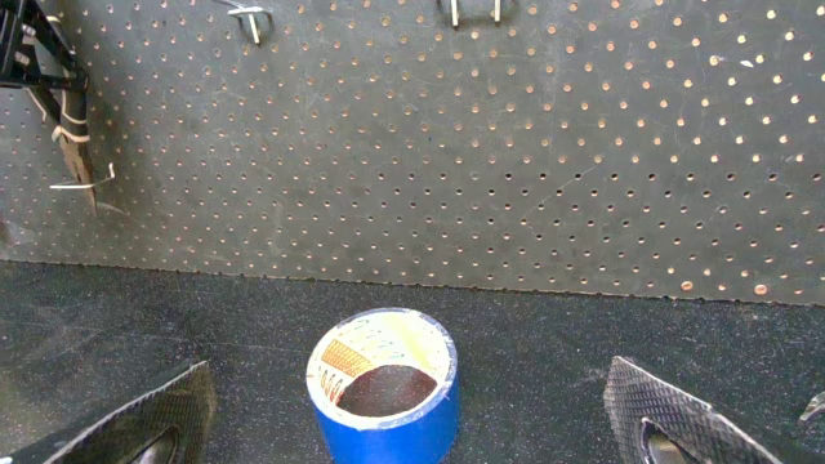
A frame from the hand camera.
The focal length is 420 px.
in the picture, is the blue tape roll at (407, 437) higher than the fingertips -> No
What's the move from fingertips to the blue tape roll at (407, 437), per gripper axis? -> Left 0.1 inches, down 4.7 inches, forward 2.6 inches
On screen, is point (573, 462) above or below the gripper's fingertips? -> Below
